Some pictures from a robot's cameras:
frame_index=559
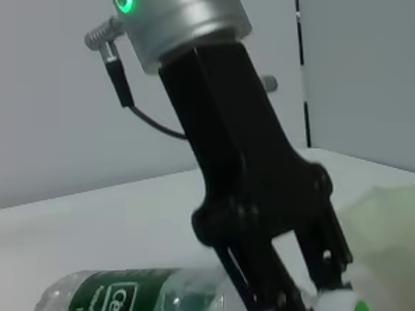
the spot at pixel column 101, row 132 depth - 93.5 centimetres.
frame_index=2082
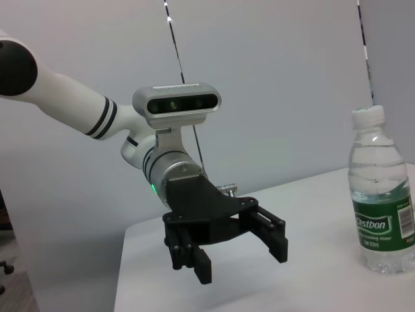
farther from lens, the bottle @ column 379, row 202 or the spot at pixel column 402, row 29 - The spot at pixel column 402, row 29.
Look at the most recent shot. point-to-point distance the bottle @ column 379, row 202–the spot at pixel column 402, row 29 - 48.6 centimetres.
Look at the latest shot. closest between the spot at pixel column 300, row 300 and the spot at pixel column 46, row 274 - The spot at pixel column 300, row 300.
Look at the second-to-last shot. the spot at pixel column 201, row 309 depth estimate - 41.5 centimetres.
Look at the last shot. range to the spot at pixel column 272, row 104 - 86.8 centimetres.
